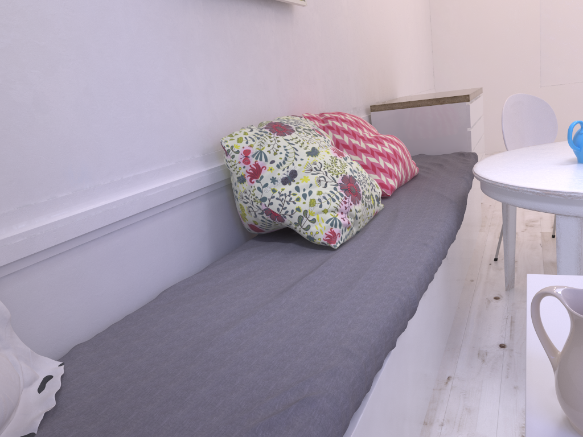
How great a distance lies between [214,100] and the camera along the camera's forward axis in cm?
185

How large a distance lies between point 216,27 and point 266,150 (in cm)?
53

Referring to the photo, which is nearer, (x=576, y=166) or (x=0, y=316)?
(x=0, y=316)

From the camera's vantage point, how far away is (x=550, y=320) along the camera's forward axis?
0.76 metres

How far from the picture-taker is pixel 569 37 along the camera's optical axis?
218 inches

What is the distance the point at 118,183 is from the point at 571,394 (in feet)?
3.98

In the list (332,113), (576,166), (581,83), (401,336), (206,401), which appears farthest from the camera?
(581,83)

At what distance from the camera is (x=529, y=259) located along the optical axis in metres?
2.64

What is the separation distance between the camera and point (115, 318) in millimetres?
1397

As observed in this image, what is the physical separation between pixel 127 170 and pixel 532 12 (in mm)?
5530

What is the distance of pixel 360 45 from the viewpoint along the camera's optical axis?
3.46 metres

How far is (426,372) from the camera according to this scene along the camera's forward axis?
1.55 meters

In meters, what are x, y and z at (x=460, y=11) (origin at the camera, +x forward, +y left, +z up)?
(5.79, -1.94, 2.37)

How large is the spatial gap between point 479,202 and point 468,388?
1.81 m

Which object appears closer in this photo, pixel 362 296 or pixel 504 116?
pixel 362 296

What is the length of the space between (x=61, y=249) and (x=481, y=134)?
3.55 metres

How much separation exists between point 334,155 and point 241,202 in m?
0.38

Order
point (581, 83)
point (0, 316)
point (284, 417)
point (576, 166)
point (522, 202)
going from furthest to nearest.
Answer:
point (581, 83) → point (576, 166) → point (522, 202) → point (0, 316) → point (284, 417)

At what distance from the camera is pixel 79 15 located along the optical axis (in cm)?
130

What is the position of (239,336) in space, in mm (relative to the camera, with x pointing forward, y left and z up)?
(1140, 118, -267)

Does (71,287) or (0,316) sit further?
(71,287)

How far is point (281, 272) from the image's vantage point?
59.7 inches

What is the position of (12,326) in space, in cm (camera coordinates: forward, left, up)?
(112, 62, -24)
